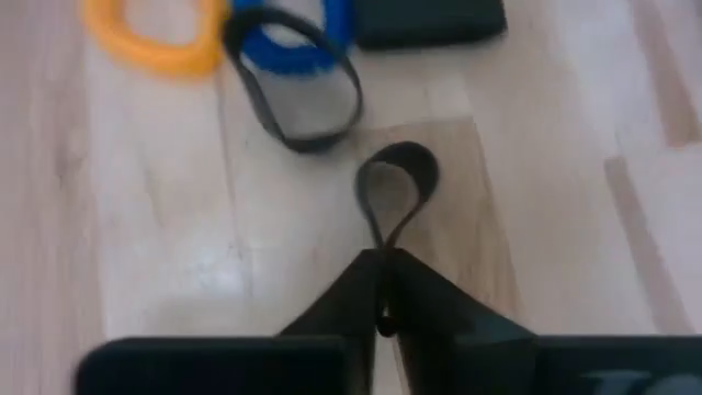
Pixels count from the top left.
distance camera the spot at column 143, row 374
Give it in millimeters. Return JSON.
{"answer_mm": 35}
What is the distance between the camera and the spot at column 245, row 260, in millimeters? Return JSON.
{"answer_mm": 115}
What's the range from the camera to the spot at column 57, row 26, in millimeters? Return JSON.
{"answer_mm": 127}
